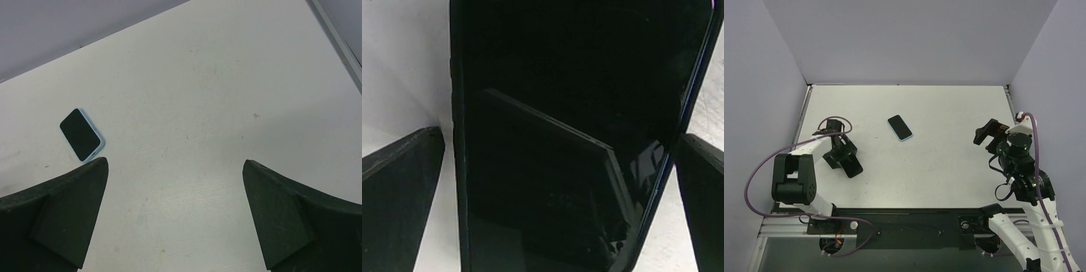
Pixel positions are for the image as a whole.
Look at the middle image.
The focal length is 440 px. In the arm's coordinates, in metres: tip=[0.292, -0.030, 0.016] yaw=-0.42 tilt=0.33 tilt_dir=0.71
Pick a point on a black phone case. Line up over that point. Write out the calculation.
Black phone case: pixel (580, 119)
Going straight down, the gripper lands at: (556, 140)
Gap right in the picture ≈ 0.006 m
Gap up in the picture ≈ 0.013 m
Picture right, in the arm's axes = (cos(yaw), sin(yaw)) = (cos(-0.42), sin(-0.42)) = (0.913, -0.408)
Picture up, in the arm's axes = (-sin(yaw), cos(yaw)) = (0.408, 0.913)
Move = gap right · picture right + gap up · picture up = 0.006 · (0.913, -0.408) + 0.013 · (0.408, 0.913) = (0.011, 0.009) m
Goal = tip + move = (0.292, -0.030) + (0.011, 0.009) = (0.303, -0.021) m
Distance to move = √(0.011² + 0.009²) = 0.014 m
Lined up before the move (within 0.02 m)? 0.014 < 0.02, so yes
